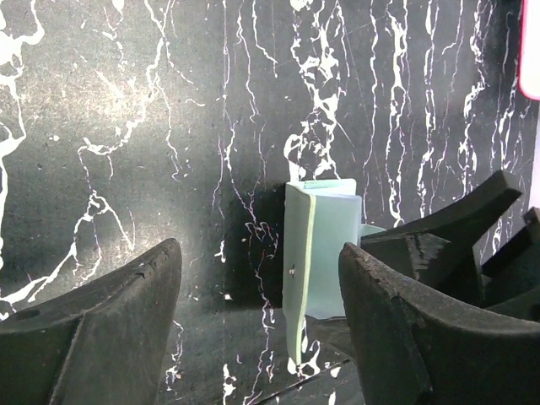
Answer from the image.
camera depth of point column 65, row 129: 7.4 inches
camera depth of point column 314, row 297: 8.8 inches
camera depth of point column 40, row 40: 7.0 inches
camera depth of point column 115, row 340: 3.3 inches
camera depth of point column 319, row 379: 13.4 inches
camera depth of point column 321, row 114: 11.8 inches
